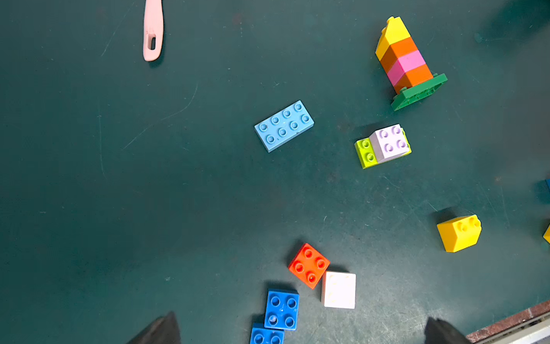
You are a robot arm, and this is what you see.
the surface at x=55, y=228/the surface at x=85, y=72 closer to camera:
surface at x=55, y=228
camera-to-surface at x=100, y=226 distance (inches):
11.0
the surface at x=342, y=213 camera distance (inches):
11.2
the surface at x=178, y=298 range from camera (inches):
10.4
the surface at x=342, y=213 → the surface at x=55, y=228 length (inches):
11.5
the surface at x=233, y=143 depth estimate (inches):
12.0
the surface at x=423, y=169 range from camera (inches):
11.8
